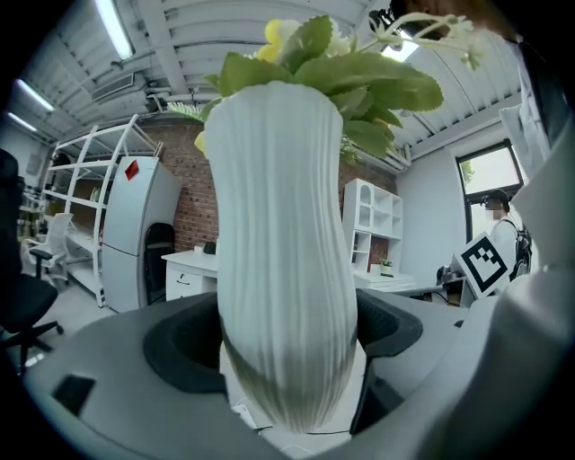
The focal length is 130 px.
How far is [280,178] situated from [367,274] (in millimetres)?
1821

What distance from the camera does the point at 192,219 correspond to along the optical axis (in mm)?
1450

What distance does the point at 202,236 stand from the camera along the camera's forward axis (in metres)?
1.47

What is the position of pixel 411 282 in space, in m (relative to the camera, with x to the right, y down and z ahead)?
(1.612, 0.711, 1.361)

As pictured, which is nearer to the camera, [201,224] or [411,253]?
[201,224]

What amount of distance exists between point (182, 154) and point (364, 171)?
109.92 inches

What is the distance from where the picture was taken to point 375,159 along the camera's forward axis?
6.479ft

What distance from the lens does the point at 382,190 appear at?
1688 millimetres

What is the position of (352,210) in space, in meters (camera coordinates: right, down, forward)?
(0.815, -0.232, 1.631)

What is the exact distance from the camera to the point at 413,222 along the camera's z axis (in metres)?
1.71

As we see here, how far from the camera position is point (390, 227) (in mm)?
1732

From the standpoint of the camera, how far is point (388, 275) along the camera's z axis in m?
1.51

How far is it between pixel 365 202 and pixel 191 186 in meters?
2.27

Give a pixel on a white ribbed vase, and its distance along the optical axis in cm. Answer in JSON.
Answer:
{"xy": [280, 234], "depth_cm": 5.3}

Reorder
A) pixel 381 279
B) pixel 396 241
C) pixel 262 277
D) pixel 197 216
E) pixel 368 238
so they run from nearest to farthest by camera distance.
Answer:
pixel 262 277
pixel 381 279
pixel 197 216
pixel 368 238
pixel 396 241

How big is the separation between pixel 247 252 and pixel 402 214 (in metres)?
2.56

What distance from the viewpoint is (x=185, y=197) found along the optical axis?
1.44 meters

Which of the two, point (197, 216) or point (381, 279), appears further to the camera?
point (197, 216)
